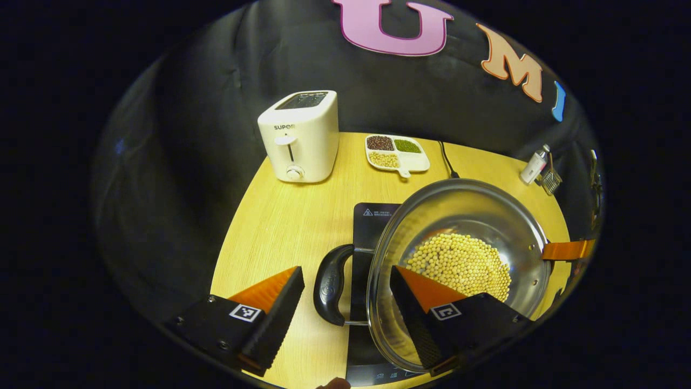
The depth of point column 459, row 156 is 43 cm.
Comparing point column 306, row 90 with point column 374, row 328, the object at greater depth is point column 306, row 90.
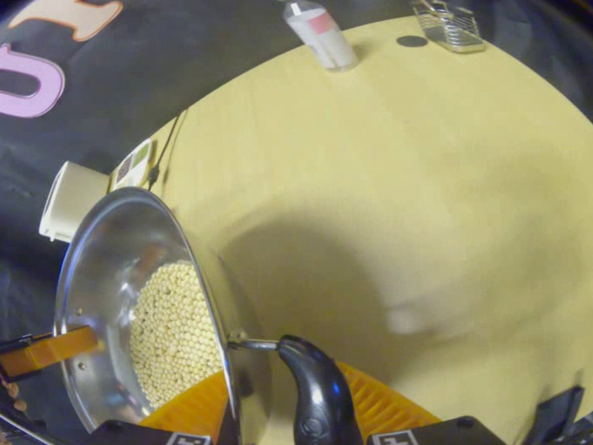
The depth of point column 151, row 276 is 23 cm.
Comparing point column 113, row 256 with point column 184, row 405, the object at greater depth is point column 113, row 256.
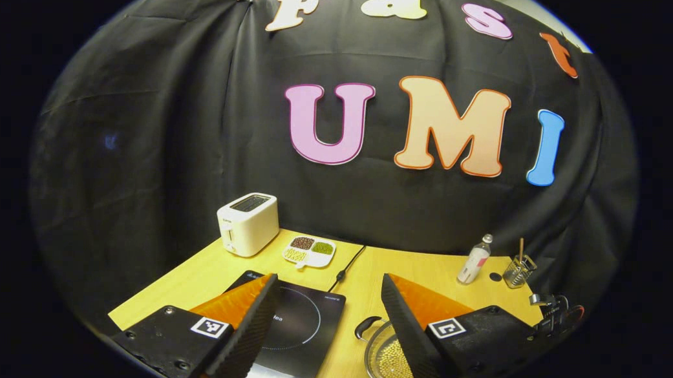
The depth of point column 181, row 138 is 55 cm.
